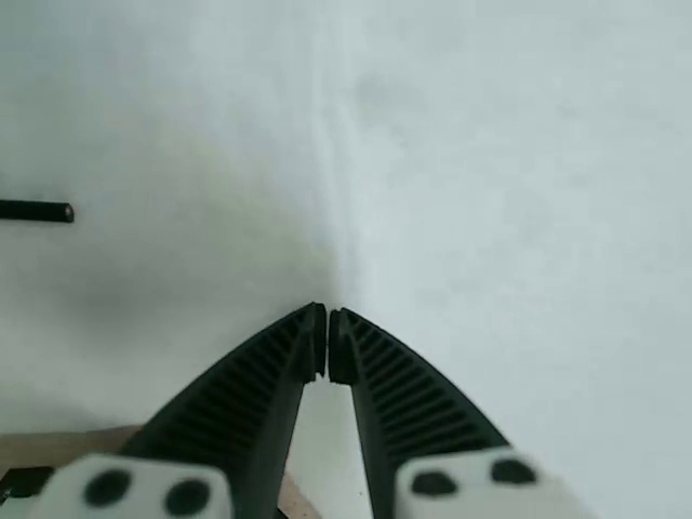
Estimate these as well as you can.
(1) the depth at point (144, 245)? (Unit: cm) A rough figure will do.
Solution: 14 centimeters
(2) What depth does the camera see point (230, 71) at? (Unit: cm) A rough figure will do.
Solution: 12 centimeters
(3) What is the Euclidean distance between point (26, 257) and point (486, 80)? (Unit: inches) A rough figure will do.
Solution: 5 inches
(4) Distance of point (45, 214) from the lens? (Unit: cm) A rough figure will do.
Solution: 13 centimeters
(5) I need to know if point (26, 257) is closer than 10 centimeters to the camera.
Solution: No
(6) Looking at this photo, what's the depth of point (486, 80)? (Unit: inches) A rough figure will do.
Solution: 5 inches
